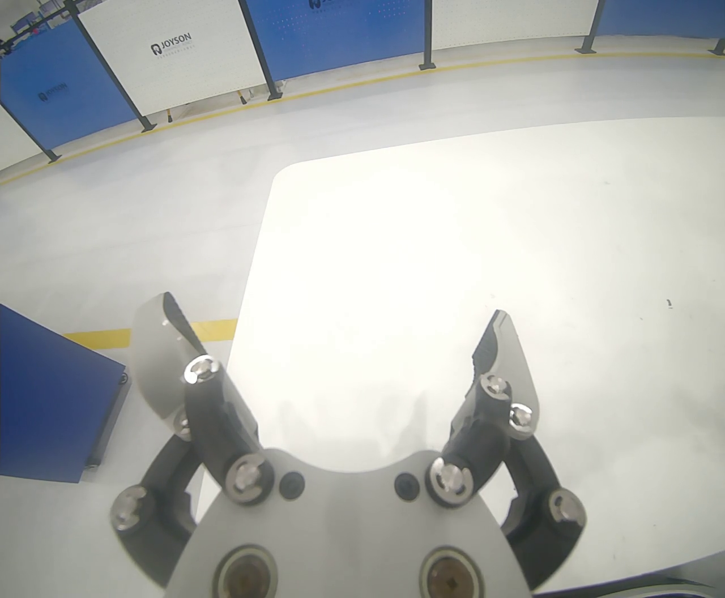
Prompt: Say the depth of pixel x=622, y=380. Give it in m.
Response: The camera is 0.23 m from pixel x=622, y=380.

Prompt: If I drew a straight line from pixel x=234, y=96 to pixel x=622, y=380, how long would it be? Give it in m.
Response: Somewhere around 3.96 m.

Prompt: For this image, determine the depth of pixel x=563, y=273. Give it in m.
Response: Close to 0.30 m.

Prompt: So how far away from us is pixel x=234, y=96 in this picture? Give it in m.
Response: The depth is 2.98 m.

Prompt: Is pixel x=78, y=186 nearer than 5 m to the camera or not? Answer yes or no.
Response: yes

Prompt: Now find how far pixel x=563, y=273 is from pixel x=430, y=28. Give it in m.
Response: approx 3.16 m

